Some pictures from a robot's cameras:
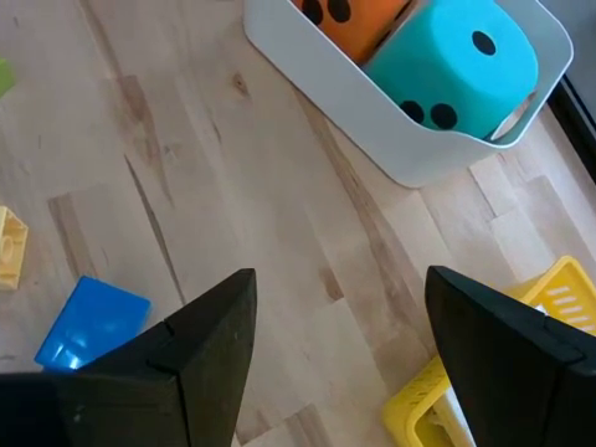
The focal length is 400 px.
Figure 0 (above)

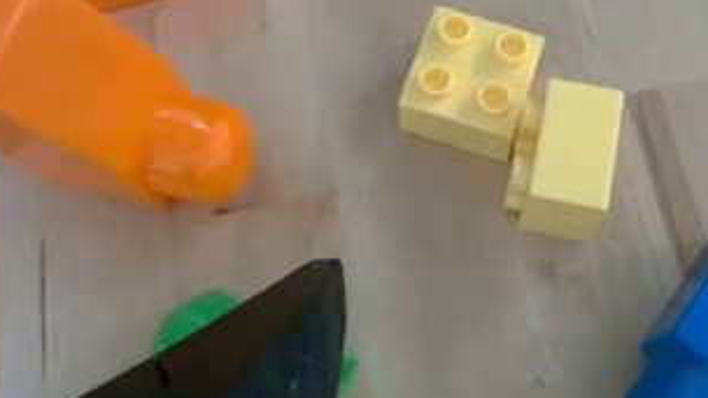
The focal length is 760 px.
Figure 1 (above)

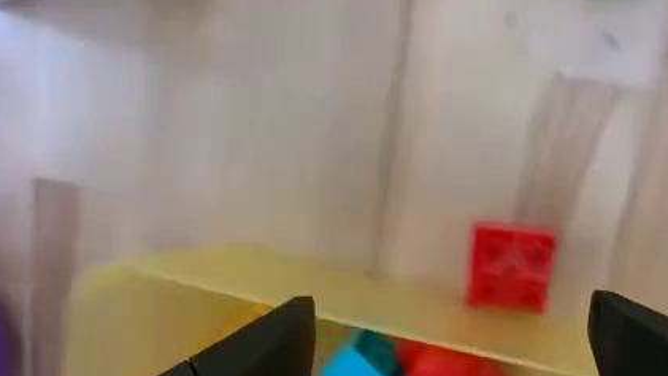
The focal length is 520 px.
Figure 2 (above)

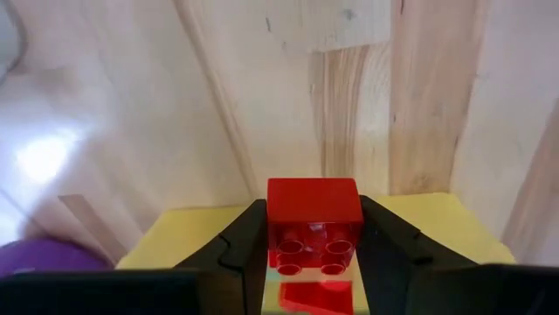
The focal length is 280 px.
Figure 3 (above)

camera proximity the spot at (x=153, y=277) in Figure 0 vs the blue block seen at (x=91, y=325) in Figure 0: The blue block seen at (x=91, y=325) in Figure 0.
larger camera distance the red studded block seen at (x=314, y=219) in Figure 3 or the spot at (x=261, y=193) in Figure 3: The spot at (x=261, y=193) in Figure 3.
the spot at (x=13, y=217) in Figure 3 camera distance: 25.8 cm.
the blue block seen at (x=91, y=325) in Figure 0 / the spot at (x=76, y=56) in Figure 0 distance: 16.4 cm.
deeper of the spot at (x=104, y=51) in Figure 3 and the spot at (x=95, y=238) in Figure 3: The spot at (x=95, y=238) in Figure 3.
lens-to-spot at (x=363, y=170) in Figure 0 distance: 27.8 cm.
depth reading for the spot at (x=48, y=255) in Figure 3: 24.3 cm.
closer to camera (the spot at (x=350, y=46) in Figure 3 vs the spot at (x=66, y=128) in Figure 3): The spot at (x=350, y=46) in Figure 3.
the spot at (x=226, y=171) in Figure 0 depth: 24.8 cm.
